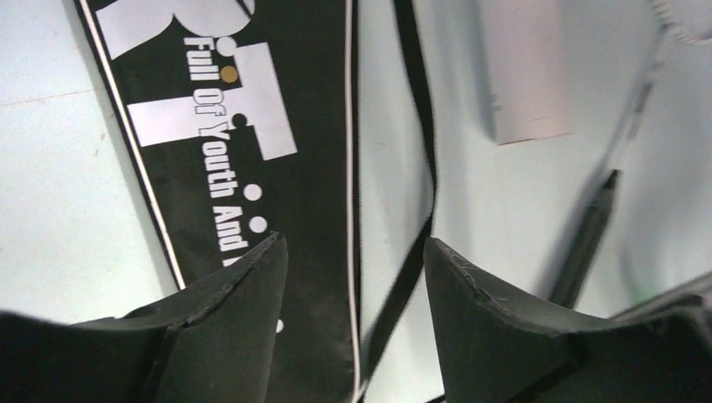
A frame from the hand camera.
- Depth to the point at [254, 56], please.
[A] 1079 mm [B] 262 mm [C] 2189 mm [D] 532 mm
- B
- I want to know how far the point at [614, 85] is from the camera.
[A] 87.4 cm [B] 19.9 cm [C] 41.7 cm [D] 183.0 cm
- C
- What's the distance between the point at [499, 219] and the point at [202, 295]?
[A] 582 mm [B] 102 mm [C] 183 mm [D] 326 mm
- D
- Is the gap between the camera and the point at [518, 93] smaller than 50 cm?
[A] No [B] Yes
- B
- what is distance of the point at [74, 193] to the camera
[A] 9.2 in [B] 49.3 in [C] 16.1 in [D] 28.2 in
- A
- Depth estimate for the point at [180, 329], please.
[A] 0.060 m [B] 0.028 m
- A
